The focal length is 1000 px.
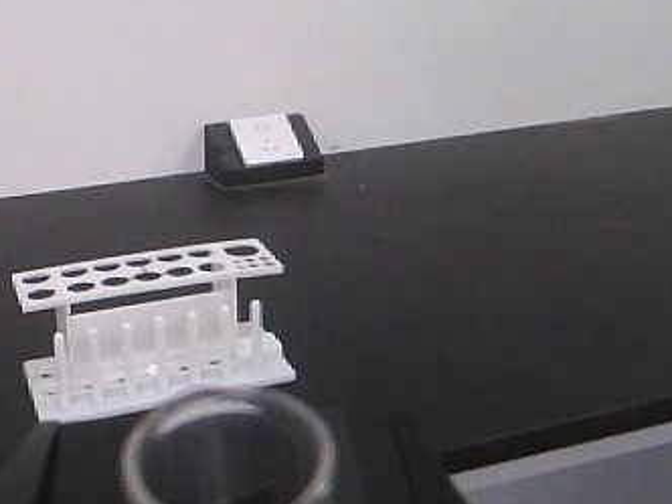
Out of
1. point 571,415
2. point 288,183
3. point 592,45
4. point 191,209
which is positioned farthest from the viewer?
point 592,45

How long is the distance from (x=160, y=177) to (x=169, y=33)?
0.20 meters

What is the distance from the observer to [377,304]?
0.98 metres

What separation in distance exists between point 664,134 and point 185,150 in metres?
0.70

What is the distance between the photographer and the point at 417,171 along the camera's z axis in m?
1.37

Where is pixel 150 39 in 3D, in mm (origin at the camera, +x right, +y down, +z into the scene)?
(-240, -277, 1281)

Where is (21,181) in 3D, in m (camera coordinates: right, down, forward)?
(-0.411, -0.093, 1.273)

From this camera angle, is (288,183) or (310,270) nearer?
(310,270)

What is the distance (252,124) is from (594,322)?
1.938 feet

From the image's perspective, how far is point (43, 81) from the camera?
1240mm

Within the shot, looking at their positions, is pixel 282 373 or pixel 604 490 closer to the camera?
pixel 282 373

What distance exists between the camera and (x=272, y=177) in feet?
4.36

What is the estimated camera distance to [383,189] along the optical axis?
1.29 meters

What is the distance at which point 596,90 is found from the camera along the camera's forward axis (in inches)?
63.76

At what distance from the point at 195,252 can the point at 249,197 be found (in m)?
0.42

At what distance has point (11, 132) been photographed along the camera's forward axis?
1.25 metres

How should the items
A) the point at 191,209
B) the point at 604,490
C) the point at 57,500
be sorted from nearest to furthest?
the point at 57,500
the point at 191,209
the point at 604,490

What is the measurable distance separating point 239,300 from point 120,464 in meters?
0.88

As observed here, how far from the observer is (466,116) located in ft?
5.03

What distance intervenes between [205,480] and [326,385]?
738 millimetres

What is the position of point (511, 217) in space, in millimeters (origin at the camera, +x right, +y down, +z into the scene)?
(204, -41, 1208)

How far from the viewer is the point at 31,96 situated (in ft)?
4.07
